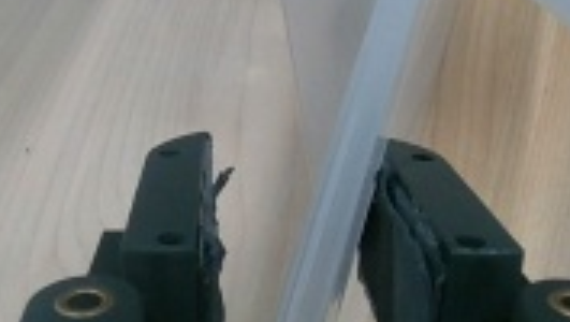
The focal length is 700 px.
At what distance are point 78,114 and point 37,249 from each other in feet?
0.158

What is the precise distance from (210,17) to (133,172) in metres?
0.064

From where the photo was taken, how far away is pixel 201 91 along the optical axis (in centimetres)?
22.2

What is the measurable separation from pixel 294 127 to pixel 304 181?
0.019m

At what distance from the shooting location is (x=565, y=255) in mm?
179

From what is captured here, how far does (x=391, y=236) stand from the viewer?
0.092m

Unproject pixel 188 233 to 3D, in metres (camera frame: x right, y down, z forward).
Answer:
(-0.012, 0.009, 0.084)

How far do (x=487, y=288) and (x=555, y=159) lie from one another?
0.417 feet

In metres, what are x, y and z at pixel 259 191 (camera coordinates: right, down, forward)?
(-0.008, 0.009, 0.200)

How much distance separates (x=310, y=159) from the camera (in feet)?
0.664

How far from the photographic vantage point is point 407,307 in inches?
3.42

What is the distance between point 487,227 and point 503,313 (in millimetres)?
10

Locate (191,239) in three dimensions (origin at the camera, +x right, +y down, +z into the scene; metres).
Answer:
(-0.011, 0.009, 0.083)

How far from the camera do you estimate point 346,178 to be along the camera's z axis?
0.100m

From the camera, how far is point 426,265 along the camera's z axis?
8.3cm

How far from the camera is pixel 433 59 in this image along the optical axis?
21.8 centimetres

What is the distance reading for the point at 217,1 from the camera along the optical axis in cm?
24.2
